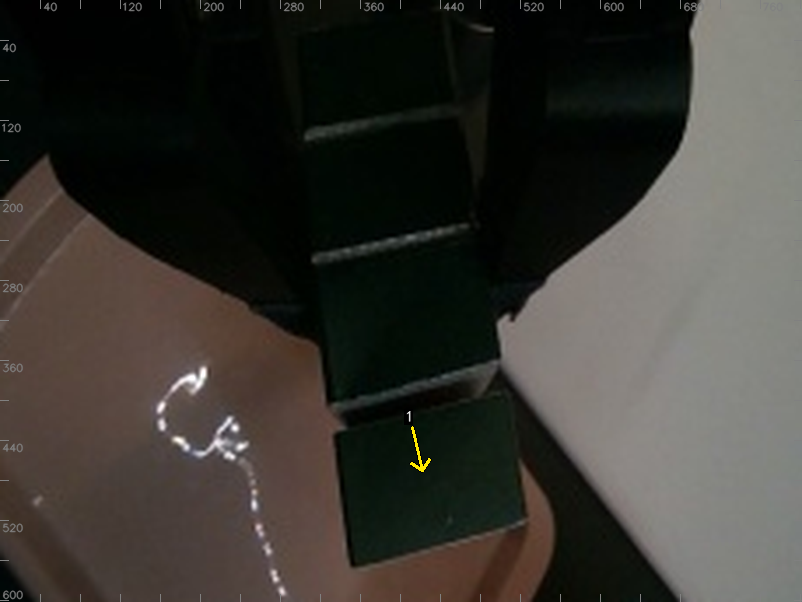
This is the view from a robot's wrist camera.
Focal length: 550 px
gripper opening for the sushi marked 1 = 3.3 centimetres
